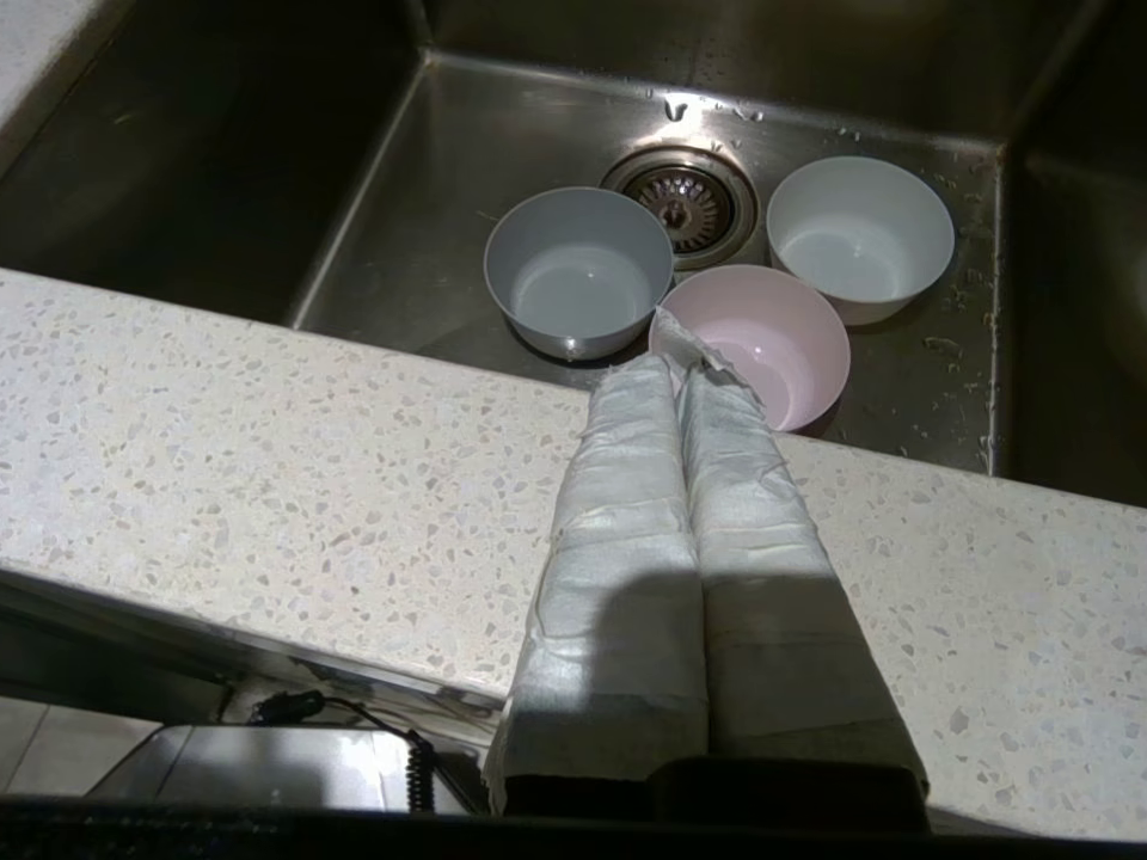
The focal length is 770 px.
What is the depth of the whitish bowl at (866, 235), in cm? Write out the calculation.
Actual size ~ 12.0 cm
Opposite edges: (794, 170), (925, 289)
Size in the image = sqrt((925 - 794)**2 + (289 - 170)**2) = 177 px
Distance = focal length * actual size / size in the image = 770 * 12.0 / 177 = 52.2 cm
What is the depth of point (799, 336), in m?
0.485
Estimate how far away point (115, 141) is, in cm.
36.4
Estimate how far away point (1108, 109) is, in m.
0.434
